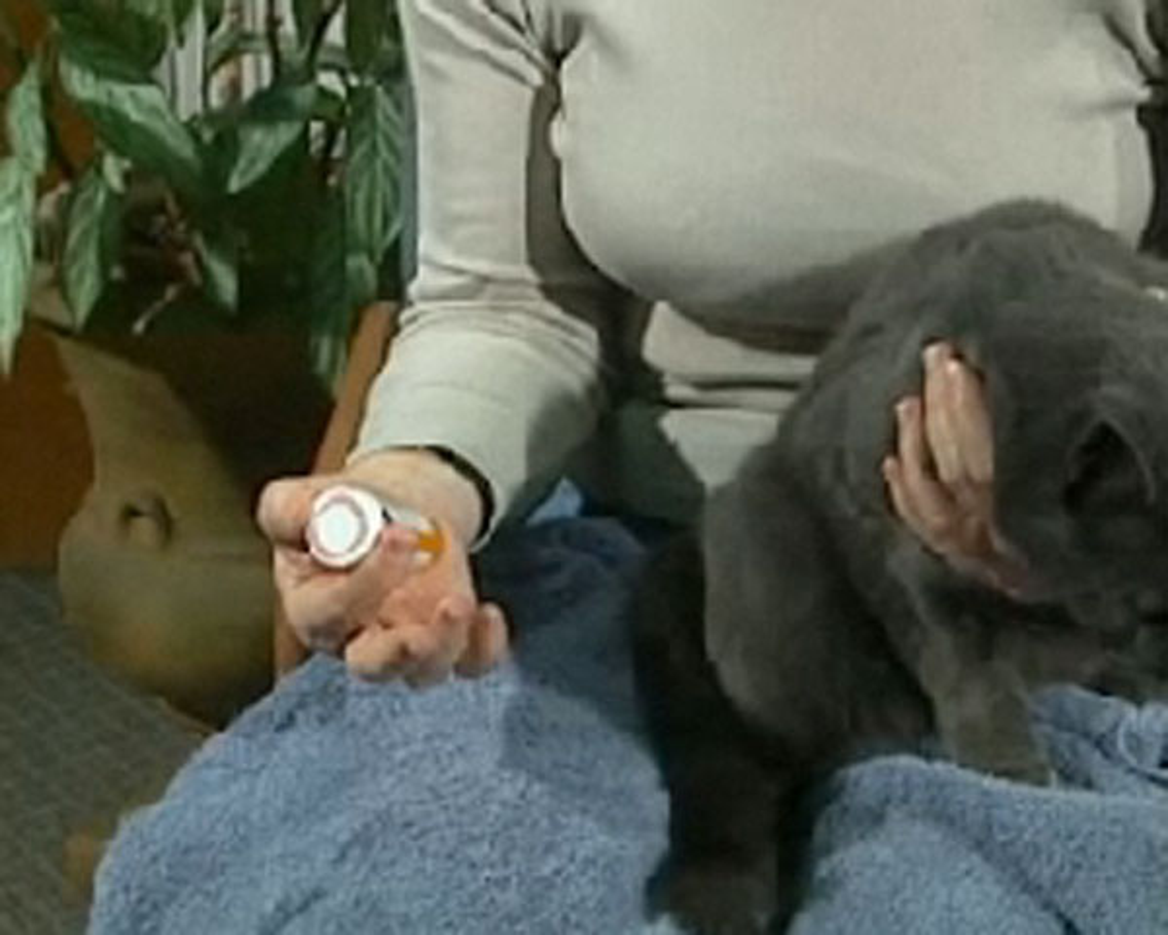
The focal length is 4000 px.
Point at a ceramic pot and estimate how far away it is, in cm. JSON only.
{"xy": [183, 507], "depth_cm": 309.7}
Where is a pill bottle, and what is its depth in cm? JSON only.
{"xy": [361, 526], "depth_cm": 191.9}
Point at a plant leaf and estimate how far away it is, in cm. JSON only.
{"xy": [329, 291], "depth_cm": 287.7}
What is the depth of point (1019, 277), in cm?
192.2
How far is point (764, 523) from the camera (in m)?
2.03
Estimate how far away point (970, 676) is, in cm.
193.5
